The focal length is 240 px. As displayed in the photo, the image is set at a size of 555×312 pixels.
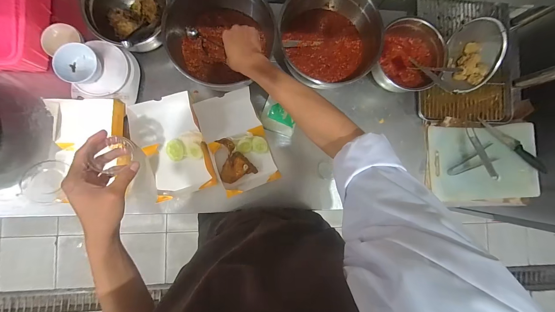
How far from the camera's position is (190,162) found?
0.640 meters

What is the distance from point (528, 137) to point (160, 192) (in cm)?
110.6

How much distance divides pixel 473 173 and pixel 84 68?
1085mm

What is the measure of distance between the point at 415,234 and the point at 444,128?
0.625m

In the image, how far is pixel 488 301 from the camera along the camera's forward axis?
5.87 inches

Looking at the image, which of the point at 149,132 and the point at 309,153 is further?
the point at 309,153

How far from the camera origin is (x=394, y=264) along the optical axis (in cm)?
17.5

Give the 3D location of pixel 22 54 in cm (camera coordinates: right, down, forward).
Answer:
(-58.2, -23.3, 54.4)

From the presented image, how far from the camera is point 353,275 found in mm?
218

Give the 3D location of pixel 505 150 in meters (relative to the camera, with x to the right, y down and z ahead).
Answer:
(0.687, -0.016, 0.718)

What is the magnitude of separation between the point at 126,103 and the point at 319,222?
567mm

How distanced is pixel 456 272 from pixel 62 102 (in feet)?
2.687

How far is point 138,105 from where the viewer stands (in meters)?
0.631

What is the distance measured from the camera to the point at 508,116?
0.733m

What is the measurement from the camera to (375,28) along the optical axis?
59.9 centimetres

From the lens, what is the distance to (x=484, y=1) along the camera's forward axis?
0.755 meters

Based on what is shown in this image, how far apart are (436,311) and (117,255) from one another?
396mm

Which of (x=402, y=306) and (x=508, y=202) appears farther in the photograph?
(x=508, y=202)

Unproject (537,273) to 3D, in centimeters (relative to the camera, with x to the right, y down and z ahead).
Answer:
(176.2, 79.5, 161.3)

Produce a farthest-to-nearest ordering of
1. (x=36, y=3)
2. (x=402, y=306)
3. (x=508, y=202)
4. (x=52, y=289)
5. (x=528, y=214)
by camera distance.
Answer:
(x=52, y=289), (x=528, y=214), (x=508, y=202), (x=36, y=3), (x=402, y=306)

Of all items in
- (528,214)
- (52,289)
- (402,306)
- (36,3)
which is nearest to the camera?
(402,306)

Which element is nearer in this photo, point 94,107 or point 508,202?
point 94,107

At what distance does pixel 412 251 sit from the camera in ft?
0.605
